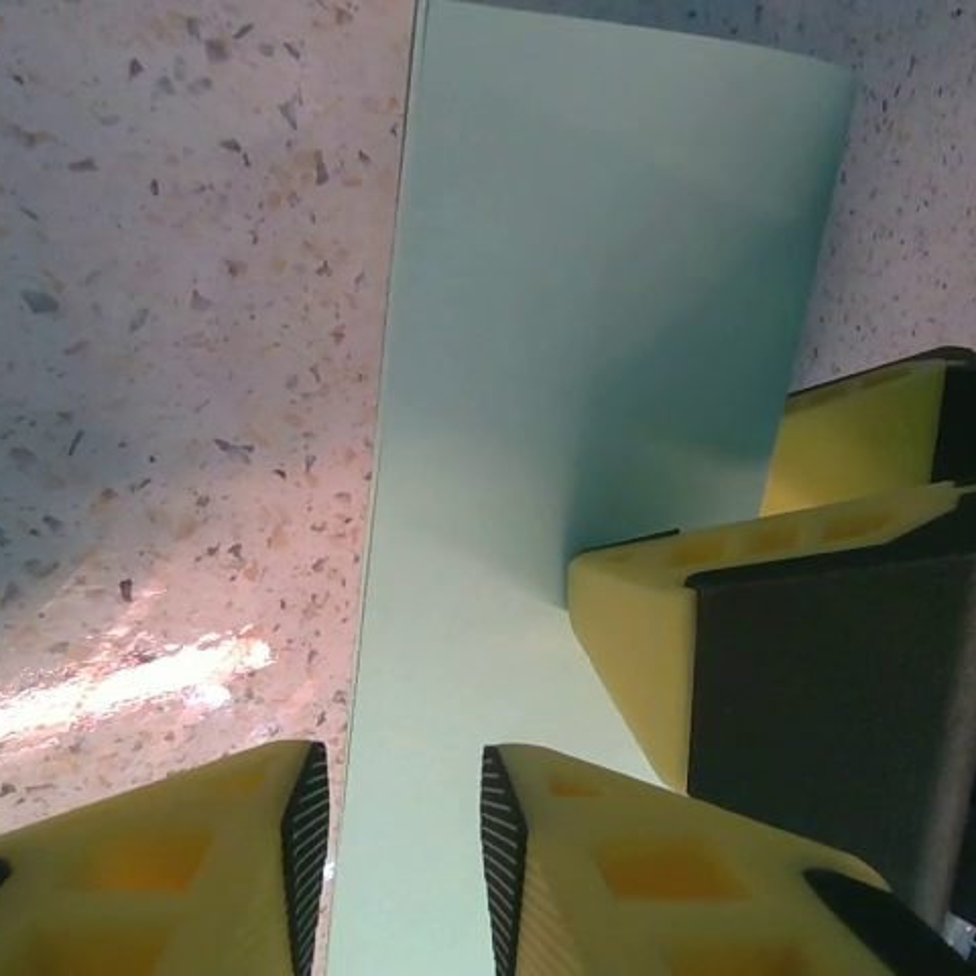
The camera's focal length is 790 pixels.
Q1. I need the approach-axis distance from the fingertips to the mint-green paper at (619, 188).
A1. About 8.8 centimeters along the axis.

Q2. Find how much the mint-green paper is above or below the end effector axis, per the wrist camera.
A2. Jog 5.6 centimeters up.

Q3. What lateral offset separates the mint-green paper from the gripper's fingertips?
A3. 3.8 centimeters right to line up with the mint-green paper.

